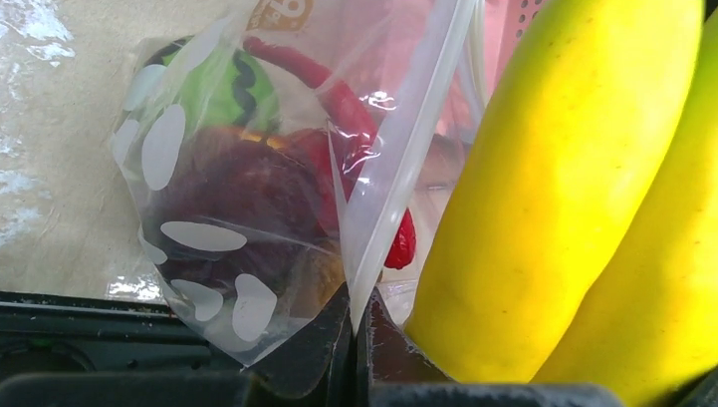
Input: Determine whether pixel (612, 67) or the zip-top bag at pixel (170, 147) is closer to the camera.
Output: pixel (612, 67)
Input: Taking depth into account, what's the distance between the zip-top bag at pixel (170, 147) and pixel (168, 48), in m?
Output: approximately 0.073 metres
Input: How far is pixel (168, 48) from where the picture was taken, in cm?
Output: approximately 27.4 centimetres
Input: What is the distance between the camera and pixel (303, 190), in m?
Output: approximately 0.209 metres
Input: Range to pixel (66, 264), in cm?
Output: approximately 26.6 centimetres
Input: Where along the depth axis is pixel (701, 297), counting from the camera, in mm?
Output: approximately 80 millimetres
